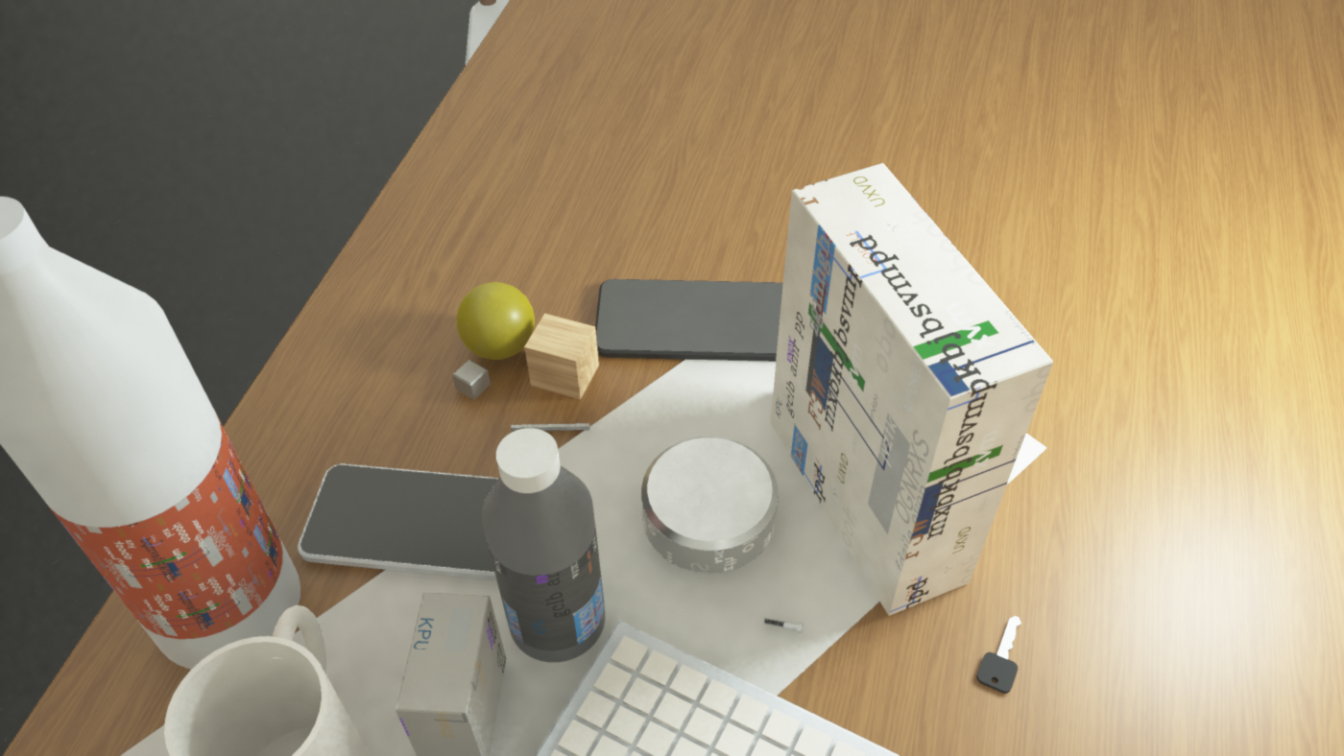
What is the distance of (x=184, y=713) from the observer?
54.4 cm

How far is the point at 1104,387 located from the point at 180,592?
60.4 centimetres

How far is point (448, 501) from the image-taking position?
724 millimetres

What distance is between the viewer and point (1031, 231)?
2.935ft

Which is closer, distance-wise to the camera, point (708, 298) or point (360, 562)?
point (360, 562)

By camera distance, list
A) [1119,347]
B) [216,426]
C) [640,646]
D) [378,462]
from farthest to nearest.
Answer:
1. [1119,347]
2. [378,462]
3. [640,646]
4. [216,426]

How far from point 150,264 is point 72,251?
16.7 centimetres

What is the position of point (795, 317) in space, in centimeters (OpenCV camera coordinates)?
(7.3, -3.6, 66.8)

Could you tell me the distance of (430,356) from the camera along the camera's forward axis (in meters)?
0.816

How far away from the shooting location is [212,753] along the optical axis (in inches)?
22.69

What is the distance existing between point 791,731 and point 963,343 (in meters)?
0.234

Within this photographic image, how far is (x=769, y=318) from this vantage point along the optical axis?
0.824 m

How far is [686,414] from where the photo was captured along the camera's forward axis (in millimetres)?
778

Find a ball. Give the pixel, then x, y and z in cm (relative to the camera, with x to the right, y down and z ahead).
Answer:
(495, 320), at (-12.0, -3.9, 77.3)

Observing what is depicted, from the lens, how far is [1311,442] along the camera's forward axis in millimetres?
759

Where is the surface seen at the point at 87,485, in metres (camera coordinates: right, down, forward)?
(-0.267, 0.049, 0.516)

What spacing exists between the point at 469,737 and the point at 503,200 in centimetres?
47.6

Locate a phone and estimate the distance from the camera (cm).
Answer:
[688, 319], 82.5 cm

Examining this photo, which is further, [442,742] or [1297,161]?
[1297,161]
